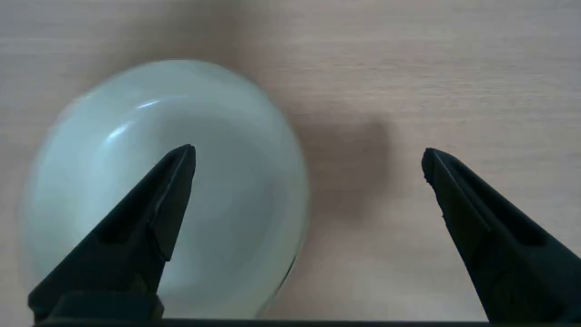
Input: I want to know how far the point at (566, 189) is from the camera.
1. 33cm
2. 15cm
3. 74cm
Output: 2
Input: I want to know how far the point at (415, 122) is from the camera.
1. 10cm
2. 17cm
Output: 2
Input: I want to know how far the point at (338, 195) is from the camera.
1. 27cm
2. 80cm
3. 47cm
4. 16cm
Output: 4
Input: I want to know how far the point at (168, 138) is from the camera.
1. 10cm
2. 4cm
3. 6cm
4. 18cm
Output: 4
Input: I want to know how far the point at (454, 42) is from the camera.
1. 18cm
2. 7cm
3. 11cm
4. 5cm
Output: 1
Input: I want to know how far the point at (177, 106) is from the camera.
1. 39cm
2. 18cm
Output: 2
